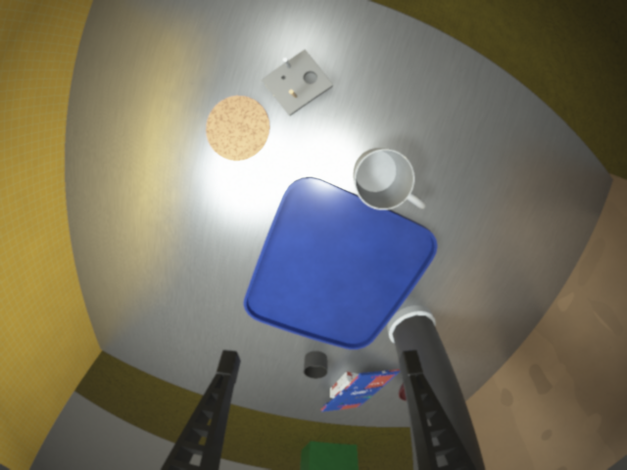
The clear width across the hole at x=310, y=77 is 0.017 metres.
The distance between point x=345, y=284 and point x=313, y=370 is 0.218 metres.
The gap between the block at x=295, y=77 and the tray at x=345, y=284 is 0.083 metres.
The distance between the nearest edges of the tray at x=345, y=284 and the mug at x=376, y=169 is 0.008 metres.
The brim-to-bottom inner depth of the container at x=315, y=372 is 0.029 metres.
